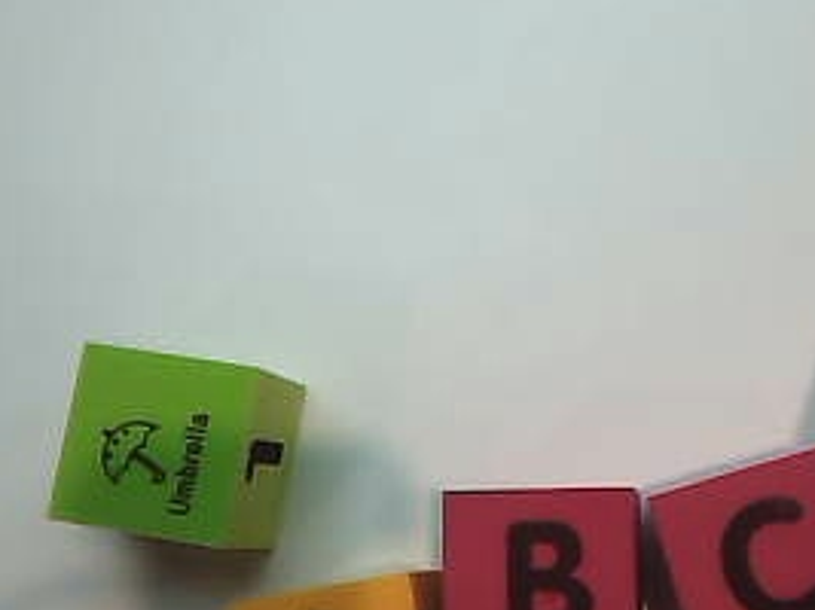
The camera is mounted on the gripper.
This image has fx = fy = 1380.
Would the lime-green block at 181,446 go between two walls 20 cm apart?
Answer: Yes.
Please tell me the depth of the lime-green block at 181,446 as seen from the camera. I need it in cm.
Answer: Approx. 38.2 cm.
